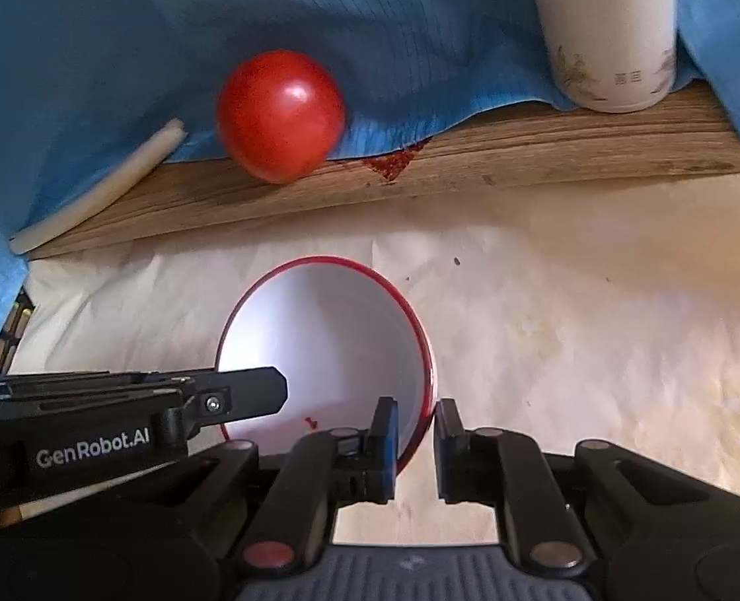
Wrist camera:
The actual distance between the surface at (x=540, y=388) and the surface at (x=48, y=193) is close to 43.0 cm.
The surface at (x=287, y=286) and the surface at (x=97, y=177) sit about 29.1 cm from each other.
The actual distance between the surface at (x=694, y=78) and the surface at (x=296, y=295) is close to 21.9 cm.
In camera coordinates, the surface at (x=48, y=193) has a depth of 37.0 cm.
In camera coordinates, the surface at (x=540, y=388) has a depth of 23.0 cm.
